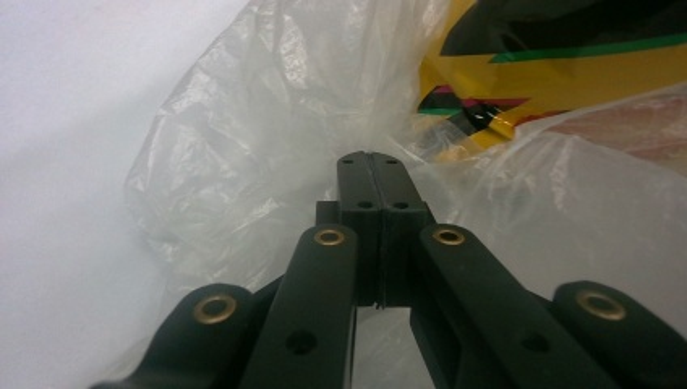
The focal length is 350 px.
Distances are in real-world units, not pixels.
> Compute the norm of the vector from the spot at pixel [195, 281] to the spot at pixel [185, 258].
0.7 centimeters
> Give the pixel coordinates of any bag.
[268, 146]
